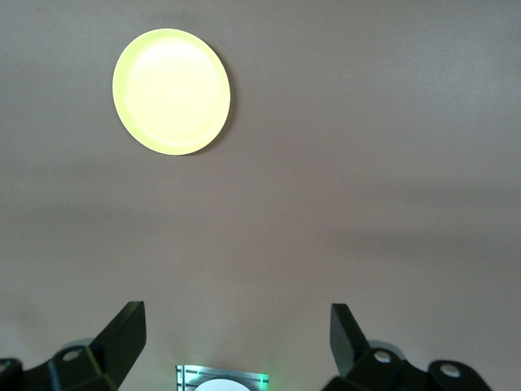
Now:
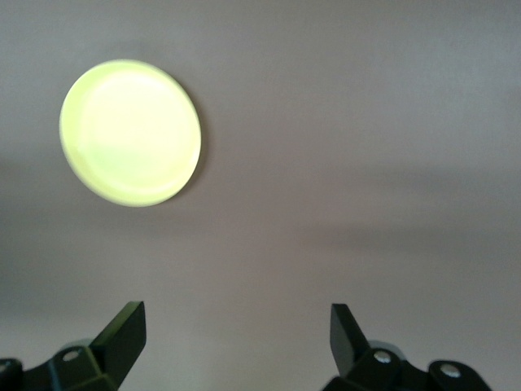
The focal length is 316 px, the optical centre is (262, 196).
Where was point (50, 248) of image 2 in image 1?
[93, 194]
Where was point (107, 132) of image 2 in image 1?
[150, 92]
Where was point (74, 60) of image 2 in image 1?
[126, 29]
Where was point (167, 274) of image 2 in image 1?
[192, 221]
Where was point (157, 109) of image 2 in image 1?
[193, 73]
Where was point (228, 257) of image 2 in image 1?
[246, 208]
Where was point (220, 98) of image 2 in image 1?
[247, 65]
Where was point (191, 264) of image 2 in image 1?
[214, 213]
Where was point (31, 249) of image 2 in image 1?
[77, 194]
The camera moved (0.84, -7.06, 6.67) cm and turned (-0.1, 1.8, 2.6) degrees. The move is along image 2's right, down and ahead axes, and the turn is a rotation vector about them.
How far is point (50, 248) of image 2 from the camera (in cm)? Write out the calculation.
In image 1: (93, 194)
Lens distortion: small
With the camera's turn undone = (93, 194) rotated by (0.1, -1.8, -2.6) degrees = (80, 201)
Shift in y = 201 - 248 = -47 px
Pixels from centre = 201 - 196 = 5 px
Depth = (focal length * move down - pixels from centre * move ahead) / shift = (316 * (-7.06) - 5 * 6.67) / (-47) = (-2230.96 - 33.35) / (-47) = -2264.31 / (-47) = 48.2 cm
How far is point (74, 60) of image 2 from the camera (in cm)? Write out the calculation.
In image 1: (126, 29)
Lens distortion: small
With the camera's turn undone = (126, 29) rotated by (0.1, -1.8, -2.6) degrees = (106, 33)
Shift in x = 106 - 74 = 32 px
Pixels from centre = 106 - 262 = -156 px
Depth = (focal length * move right - pixels from centre * move ahead) / shift = (316 * 0.84 - (-156) * 6.67) / 32 = (265.44 - (-1040.52)) / 32 = 1305.96 / 32 = 40.8 cm
